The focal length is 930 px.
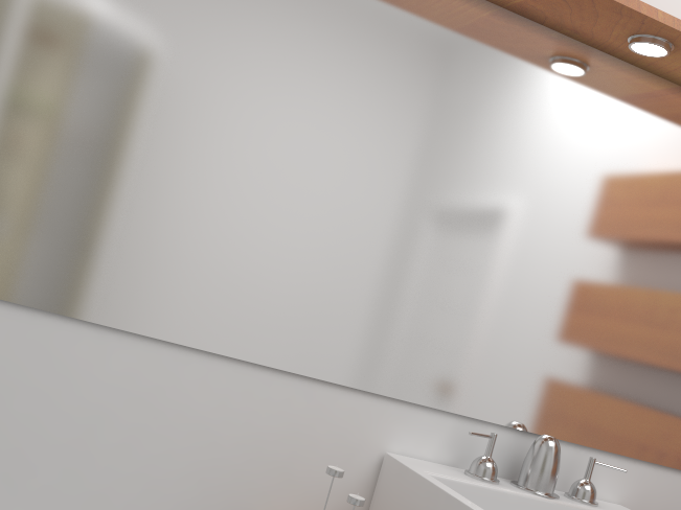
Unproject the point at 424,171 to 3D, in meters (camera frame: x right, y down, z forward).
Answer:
(0.18, -0.18, 2.00)

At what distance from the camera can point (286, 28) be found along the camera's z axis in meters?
1.89

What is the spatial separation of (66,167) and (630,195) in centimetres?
127

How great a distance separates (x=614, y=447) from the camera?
2.21 m

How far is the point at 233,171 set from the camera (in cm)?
186

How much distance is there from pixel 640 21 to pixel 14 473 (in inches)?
60.1

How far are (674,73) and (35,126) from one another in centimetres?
140

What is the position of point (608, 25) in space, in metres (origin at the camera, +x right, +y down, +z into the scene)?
(0.56, -0.48, 1.97)

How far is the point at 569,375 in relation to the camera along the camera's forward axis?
2.16m

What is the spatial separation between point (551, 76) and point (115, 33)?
3.13ft

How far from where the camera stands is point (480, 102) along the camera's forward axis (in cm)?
204

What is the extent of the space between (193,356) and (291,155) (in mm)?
455

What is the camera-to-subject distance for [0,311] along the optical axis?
1735 millimetres

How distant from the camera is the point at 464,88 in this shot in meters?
2.03

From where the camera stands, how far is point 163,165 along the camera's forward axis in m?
1.82

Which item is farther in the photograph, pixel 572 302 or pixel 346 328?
pixel 572 302

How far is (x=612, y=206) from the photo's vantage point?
2172 millimetres

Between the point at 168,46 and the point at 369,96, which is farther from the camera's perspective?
the point at 369,96

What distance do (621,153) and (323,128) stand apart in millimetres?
734

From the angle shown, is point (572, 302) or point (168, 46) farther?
point (572, 302)

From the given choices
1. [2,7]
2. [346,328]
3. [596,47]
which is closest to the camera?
[2,7]

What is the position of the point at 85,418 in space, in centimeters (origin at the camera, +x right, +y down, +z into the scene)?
(-50, 32, 180)

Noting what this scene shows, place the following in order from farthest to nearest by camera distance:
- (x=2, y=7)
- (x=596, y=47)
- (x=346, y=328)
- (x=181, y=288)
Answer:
(x=596, y=47) → (x=346, y=328) → (x=181, y=288) → (x=2, y=7)
